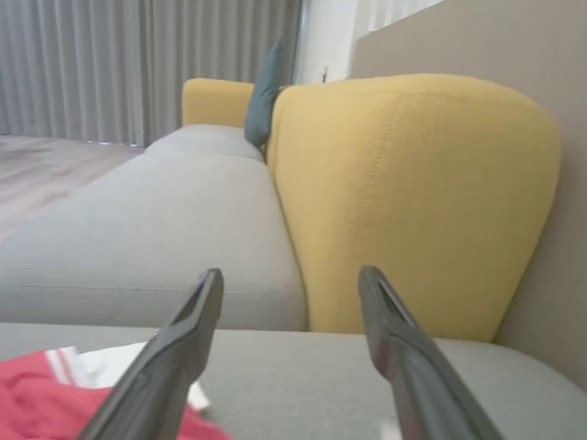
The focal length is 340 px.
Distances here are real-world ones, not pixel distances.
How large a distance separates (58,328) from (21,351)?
0.059 meters

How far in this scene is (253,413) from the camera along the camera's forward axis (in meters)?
0.269

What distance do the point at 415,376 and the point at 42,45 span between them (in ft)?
13.645

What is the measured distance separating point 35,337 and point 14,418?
151mm

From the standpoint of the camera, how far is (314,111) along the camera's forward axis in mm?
805

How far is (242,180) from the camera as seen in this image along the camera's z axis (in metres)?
1.111

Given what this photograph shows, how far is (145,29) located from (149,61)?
0.874 feet

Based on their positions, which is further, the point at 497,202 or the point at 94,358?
the point at 497,202

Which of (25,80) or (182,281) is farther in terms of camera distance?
(25,80)

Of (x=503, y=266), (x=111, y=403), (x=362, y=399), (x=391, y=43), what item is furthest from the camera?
(x=391, y=43)

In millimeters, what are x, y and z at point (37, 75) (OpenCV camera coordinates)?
(-2400, -1359, 3182)

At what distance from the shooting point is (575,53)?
50.0 centimetres

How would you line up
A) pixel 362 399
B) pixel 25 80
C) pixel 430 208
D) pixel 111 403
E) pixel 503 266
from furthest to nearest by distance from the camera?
pixel 25 80 > pixel 503 266 > pixel 430 208 > pixel 362 399 > pixel 111 403

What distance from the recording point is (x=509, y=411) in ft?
1.029

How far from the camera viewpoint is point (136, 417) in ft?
0.189

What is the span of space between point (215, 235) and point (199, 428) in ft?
1.491

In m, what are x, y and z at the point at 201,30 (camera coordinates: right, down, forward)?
(-0.850, -1.743, 3.248)

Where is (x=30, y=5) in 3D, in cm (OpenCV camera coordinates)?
(-232.4, -190.0, 300.7)

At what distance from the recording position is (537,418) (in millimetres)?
310

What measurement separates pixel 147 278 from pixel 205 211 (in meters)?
0.273

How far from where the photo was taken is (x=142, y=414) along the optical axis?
0.059m

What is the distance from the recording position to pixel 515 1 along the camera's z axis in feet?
2.073
